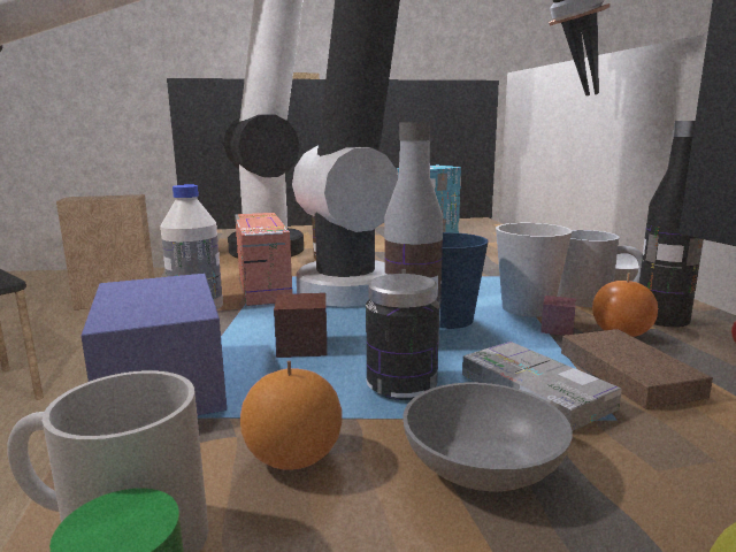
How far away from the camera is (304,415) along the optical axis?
356 mm

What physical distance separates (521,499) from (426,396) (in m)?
0.10

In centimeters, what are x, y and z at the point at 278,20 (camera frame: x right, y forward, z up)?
(-14.7, 90.6, 42.1)

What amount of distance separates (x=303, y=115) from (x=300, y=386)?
96.9 centimetres

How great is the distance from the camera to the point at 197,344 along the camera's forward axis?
0.44 metres

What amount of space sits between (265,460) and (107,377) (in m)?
0.11

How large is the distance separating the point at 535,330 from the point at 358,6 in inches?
17.13

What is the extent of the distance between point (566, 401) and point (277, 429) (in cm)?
22.6

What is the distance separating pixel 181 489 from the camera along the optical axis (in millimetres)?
290

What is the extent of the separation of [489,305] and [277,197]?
44.7cm

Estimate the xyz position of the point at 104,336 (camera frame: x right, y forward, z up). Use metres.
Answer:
(-0.197, 0.412, -0.045)

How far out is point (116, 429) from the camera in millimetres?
331

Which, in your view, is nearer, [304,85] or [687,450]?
[687,450]

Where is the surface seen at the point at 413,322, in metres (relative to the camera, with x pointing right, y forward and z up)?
(0.037, 0.451, -0.038)

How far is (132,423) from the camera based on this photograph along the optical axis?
0.33 metres

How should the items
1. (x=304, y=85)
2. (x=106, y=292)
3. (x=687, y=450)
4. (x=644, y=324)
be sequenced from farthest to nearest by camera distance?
(x=304, y=85) > (x=644, y=324) > (x=106, y=292) > (x=687, y=450)

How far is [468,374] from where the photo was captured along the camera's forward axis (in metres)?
0.51

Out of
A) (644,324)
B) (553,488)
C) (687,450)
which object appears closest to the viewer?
(553,488)

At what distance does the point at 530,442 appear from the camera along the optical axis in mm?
397

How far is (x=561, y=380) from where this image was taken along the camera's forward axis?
466 millimetres

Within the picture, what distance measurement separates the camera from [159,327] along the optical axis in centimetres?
42.5

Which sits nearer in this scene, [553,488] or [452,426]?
[553,488]

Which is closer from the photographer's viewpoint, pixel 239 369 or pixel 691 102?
pixel 239 369
